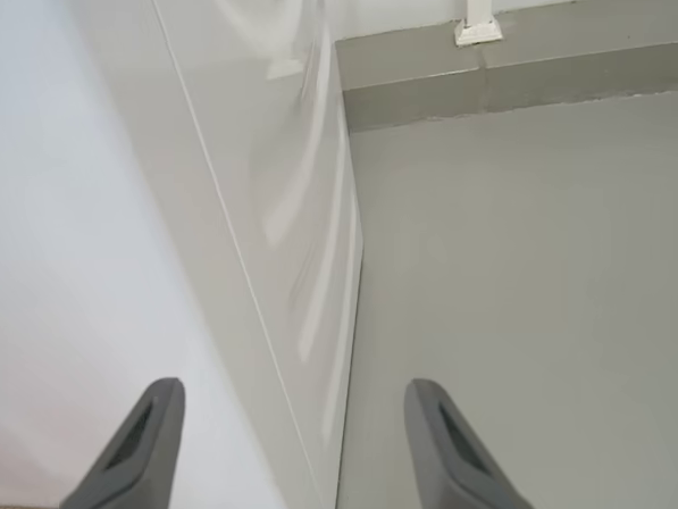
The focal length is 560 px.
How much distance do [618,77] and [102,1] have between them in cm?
92.3

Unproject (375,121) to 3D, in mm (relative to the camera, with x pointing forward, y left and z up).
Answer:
(990, -56, 216)

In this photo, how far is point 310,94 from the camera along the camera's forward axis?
0.451 metres

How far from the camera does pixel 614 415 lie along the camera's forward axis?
478 millimetres

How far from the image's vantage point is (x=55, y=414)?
255 mm

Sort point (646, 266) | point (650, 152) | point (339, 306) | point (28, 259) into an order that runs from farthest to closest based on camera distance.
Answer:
1. point (650, 152)
2. point (646, 266)
3. point (339, 306)
4. point (28, 259)

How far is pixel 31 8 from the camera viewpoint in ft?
0.479

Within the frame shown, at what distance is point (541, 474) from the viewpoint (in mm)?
442

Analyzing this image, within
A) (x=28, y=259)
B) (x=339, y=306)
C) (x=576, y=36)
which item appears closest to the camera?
(x=28, y=259)

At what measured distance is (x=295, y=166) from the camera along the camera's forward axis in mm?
380

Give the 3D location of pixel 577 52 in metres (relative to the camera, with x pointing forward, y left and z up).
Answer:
(0.937, -0.353, 0.296)

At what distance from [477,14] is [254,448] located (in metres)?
0.946

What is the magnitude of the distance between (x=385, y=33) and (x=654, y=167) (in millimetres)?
552

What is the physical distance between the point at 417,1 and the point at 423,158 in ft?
1.186

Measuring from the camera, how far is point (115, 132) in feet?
0.544

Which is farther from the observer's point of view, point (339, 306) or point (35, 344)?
point (339, 306)

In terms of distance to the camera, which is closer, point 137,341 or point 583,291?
point 137,341

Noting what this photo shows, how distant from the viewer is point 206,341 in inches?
8.49

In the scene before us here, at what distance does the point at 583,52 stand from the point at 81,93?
3.018ft

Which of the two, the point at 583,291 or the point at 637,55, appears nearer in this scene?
the point at 583,291

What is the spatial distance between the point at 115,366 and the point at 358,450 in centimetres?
30.3

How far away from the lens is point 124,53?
0.169 m

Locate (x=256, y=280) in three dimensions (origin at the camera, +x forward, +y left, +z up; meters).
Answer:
(0.272, 0.041, -0.012)
